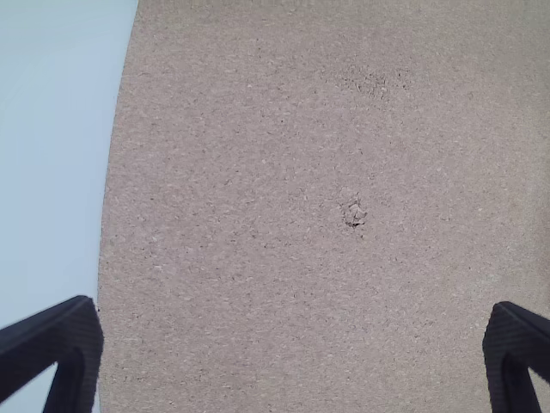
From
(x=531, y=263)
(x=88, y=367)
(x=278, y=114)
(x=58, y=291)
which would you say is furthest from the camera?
(x=531, y=263)

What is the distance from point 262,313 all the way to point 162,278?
49mm

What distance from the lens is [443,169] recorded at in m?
0.24

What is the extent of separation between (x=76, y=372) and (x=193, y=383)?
0.13 metres

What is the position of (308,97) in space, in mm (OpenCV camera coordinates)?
(6, -58, 231)

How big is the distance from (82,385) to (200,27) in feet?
0.63

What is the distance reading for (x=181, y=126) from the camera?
0.22m

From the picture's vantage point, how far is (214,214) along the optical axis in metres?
0.22

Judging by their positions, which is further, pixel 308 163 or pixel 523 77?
pixel 523 77

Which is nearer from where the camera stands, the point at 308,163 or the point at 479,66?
the point at 308,163

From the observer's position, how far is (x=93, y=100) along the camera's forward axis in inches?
8.28

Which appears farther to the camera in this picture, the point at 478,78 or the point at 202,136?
the point at 478,78

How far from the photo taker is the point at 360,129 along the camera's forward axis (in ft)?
0.77

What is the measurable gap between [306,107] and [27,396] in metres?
0.21

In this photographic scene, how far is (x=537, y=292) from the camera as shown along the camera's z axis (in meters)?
0.25

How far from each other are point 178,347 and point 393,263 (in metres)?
0.11

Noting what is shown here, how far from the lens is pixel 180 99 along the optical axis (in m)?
0.22

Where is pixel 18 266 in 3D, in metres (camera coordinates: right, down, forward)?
(-0.137, 0.025, 0.194)

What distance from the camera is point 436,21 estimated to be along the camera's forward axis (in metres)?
0.25

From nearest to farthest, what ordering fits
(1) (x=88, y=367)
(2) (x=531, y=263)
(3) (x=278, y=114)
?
1. (1) (x=88, y=367)
2. (3) (x=278, y=114)
3. (2) (x=531, y=263)

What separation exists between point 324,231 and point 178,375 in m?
0.10

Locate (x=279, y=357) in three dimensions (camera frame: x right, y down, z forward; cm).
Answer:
(-0.8, 6.7, 21.5)

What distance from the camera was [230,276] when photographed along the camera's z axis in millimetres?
215
